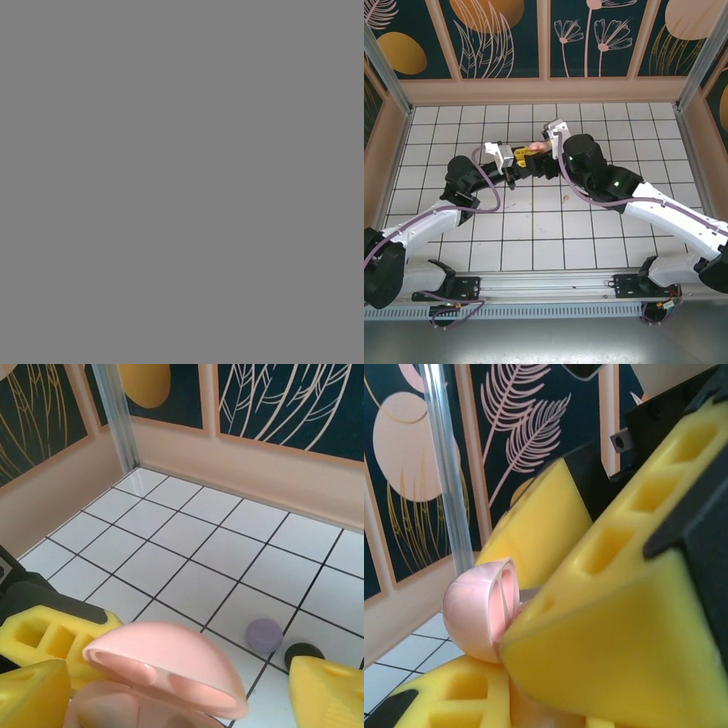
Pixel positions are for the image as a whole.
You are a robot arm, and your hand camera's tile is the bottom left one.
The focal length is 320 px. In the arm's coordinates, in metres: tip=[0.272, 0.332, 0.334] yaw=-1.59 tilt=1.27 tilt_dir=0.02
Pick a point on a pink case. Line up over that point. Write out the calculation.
Pink case: at (108, 720)
Going straight down, the gripper lands at: (178, 675)
Gap right in the image ≈ -0.021 m
Gap up in the image ≈ -0.010 m
Image right, in the arm's axes = (cos(yaw), sin(yaw)) = (cos(-1.59), sin(-1.59)) = (-0.019, -1.000)
Image up, in the arm's axes = (-sin(yaw), cos(yaw)) = (1.000, -0.019)
Move = gap right × image right + gap up × image up = -0.021 × (-0.019, -1.000) + (-0.010) × (1.000, -0.019) = (-0.010, 0.021) m
Goal = tip + move = (0.272, 0.332) + (-0.010, 0.021) = (0.262, 0.353) m
Distance to move = √((-0.010)² + 0.021²) = 0.023 m
Lined up to begin with (within 0.02 m)? 0.023 ≥ 0.02, so no
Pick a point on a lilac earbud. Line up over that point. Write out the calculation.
Lilac earbud: at (264, 635)
Going straight down, the gripper lands at: (178, 675)
Gap right in the image ≈ 0.081 m
Gap up in the image ≈ 0.198 m
Image right, in the arm's axes = (cos(yaw), sin(yaw)) = (cos(-1.59), sin(-1.59)) = (-0.019, -1.000)
Image up, in the arm's axes = (-sin(yaw), cos(yaw)) = (1.000, -0.019)
Move = gap right × image right + gap up × image up = 0.081 × (-0.019, -1.000) + 0.198 × (1.000, -0.019) = (0.196, -0.085) m
Goal = tip + move = (0.272, 0.332) + (0.196, -0.085) = (0.468, 0.247) m
Distance to move = √(0.196² + (-0.085)²) = 0.214 m
Lined up to begin with (within 0.02 m)? 0.214 ≥ 0.02, so no
